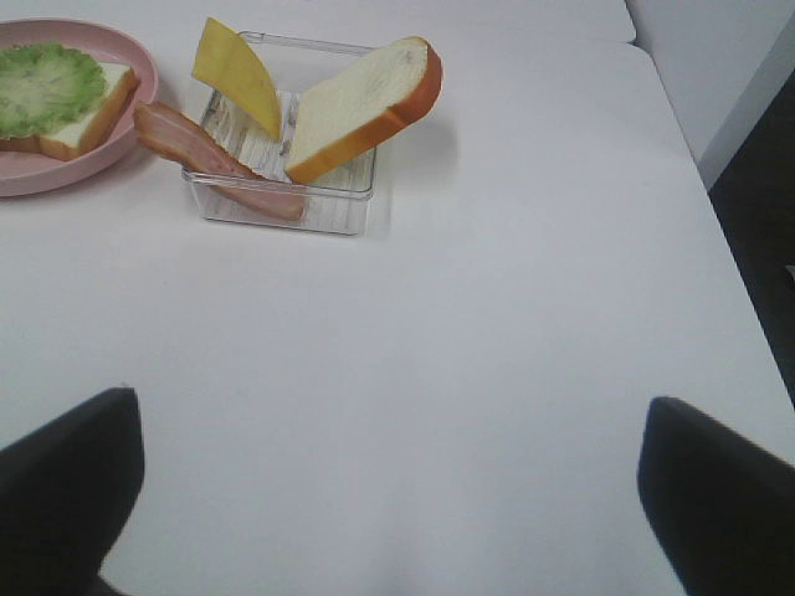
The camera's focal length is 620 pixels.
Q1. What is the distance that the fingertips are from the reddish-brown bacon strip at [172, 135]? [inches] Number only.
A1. 13.9

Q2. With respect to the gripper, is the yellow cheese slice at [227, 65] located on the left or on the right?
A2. left

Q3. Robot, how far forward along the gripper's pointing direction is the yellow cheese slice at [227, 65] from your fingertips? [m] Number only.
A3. 0.419

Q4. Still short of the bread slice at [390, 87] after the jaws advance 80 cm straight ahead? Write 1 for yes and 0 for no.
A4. 0

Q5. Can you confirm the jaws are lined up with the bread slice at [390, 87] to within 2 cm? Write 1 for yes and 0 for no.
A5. 0

